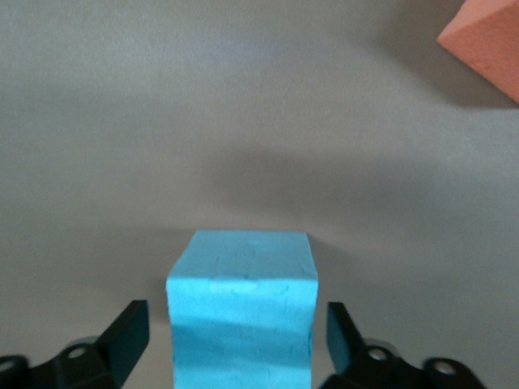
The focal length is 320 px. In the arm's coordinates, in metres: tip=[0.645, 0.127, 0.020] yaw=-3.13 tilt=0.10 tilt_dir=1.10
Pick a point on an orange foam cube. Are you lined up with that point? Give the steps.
Orange foam cube: pixel (482, 36)
Where the gripper would land: (240, 309)
Gap right in the image: about 0.103 m
Gap up in the image: about 0.129 m
Image right, in the arm's axes = (cos(yaw), sin(yaw)) = (cos(-3.13), sin(-3.13)) = (-1.000, -0.012)
Image up, in the arm's axes = (-sin(yaw), cos(yaw)) = (0.012, -1.000)
Move = gap right * image right + gap up * image up = 0.103 * (-1.000, -0.012) + 0.129 * (0.012, -1.000) = (-0.101, -0.130) m
New position = tip + move = (0.645, 0.127) + (-0.101, -0.130) = (0.544, -0.003) m
Length of the move = sqrt((-0.101)^2 + (-0.130)^2) = 0.165 m
Lined up (within 0.02 m)? 0.165 >= 0.02, so no
